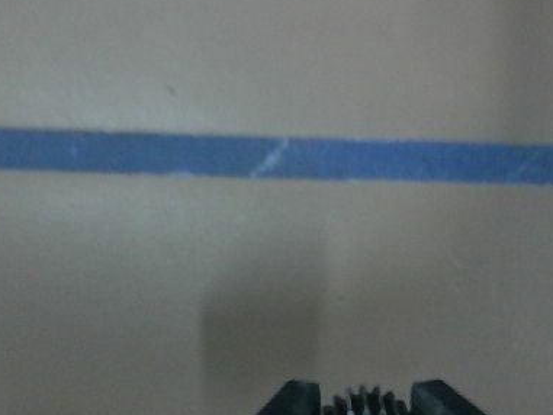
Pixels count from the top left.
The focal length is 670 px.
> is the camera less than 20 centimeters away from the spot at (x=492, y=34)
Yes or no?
yes
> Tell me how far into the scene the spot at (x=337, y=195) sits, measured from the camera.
about 16.7 centimeters
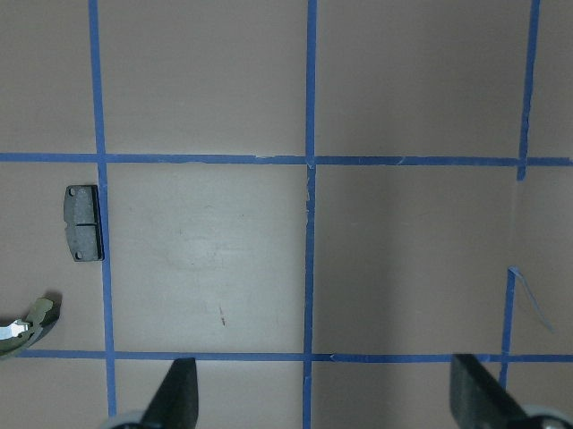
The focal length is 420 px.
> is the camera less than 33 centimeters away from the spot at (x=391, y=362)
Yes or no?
no
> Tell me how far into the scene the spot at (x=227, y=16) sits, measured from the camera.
about 45.6 centimeters
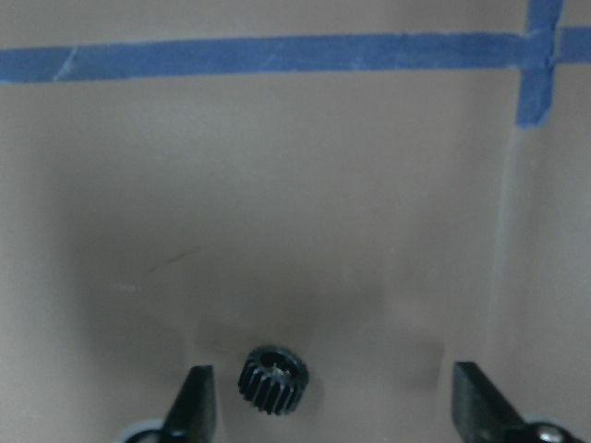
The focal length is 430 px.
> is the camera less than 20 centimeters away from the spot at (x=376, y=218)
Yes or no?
yes
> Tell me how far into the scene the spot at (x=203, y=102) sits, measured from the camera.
about 13.1 centimeters
